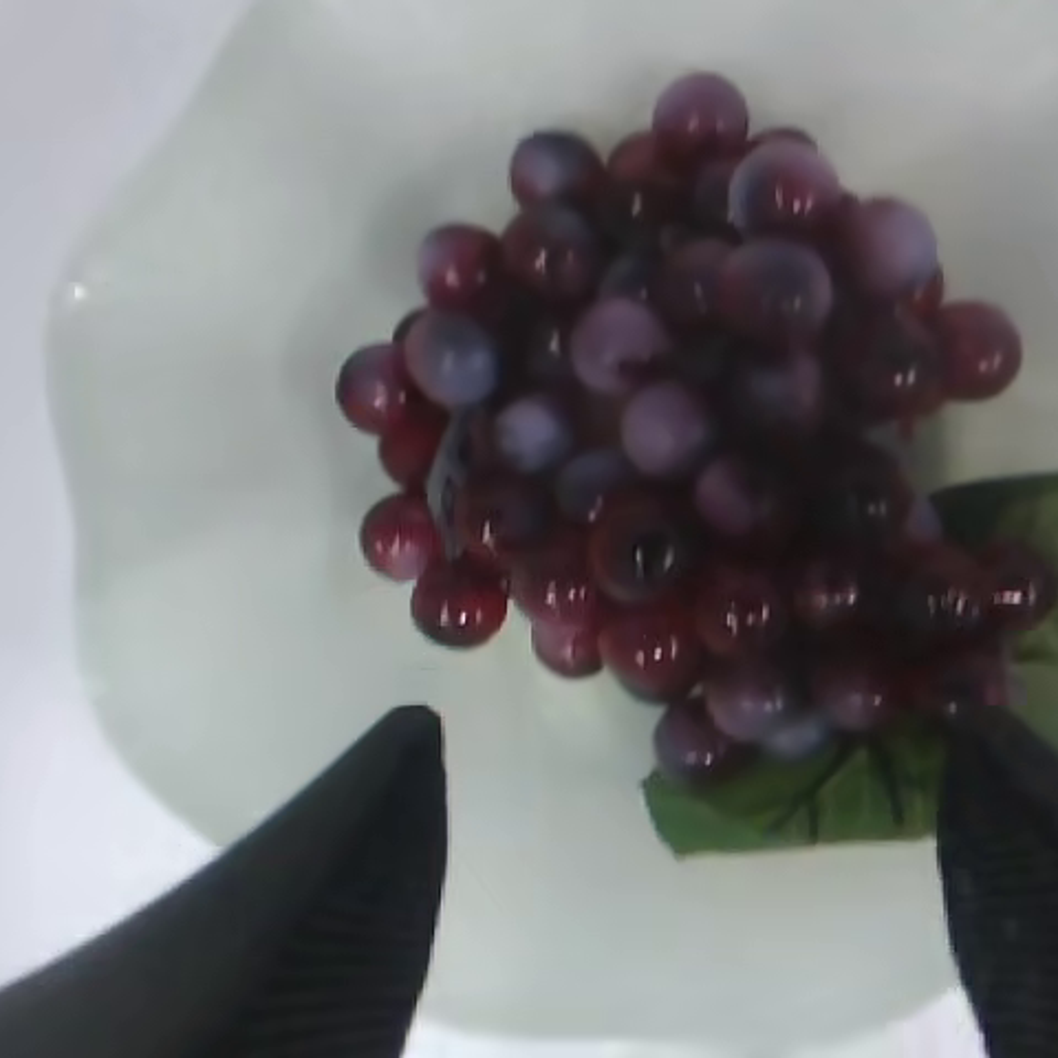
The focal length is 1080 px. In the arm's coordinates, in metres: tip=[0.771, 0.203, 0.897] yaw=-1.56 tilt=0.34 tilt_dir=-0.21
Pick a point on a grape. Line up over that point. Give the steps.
Grape: at (666, 424)
Where the gripper would land: (659, 663)
Offset right in the image ≈ 0.000 m
Offset up in the image ≈ 0.042 m
Image right, in the arm's axes = (cos(yaw), sin(yaw)) = (cos(-1.56), sin(-1.56)) = (0.011, -1.000)
Image up, in the arm's axes = (-sin(yaw), cos(yaw)) = (1.000, 0.011)
Move = offset right × image right + offset up × image up = 0.000 × (0.011, -1.000) + 0.042 × (1.000, 0.011) = (0.042, 0.000) m
New position = tip + move = (0.771, 0.203) + (0.042, 0.000) = (0.813, 0.203) m
Distance to move = √(0.042² + 0.000²) = 0.042 m
Lined up before moving (within 0.02 m)? 0.042 ≥ 0.02, so no
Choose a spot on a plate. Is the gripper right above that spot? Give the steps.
Plate: at (349, 122)
Where the gripper would land: (659, 663)
Offset right in the image ≈ -0.056 m
Offset up in the image ≈ 0.096 m
Image right, in the arm's axes = (cos(yaw), sin(yaw)) = (cos(-1.56), sin(-1.56)) = (0.011, -1.000)
Image up, in the arm's axes = (-sin(yaw), cos(yaw)) = (1.000, 0.011)
Move = offset right × image right + offset up × image up = -0.056 × (0.011, -1.000) + 0.096 × (1.000, 0.011) = (0.095, 0.057) m
New position = tip + move = (0.771, 0.203) + (0.095, 0.057) = (0.866, 0.260) m
Distance to move = √(0.095² + 0.057²) = 0.111 m
Lined up (within 0.02 m)? 0.111 ≥ 0.02, so no
